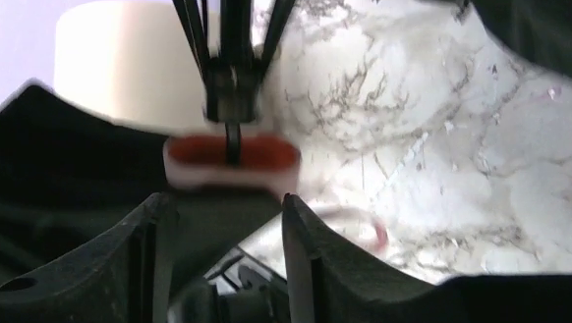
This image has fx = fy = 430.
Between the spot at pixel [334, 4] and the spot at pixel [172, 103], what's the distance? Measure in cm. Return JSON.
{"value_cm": 18.4}
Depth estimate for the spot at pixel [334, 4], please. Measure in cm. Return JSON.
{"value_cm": 41.0}
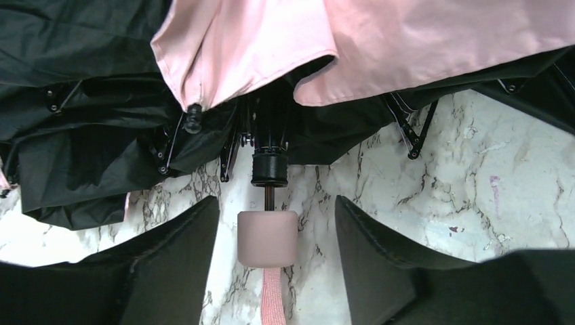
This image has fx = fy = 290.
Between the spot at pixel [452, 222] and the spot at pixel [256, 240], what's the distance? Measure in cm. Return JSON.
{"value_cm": 12.8}
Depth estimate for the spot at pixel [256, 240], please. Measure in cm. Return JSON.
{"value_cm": 12.5}
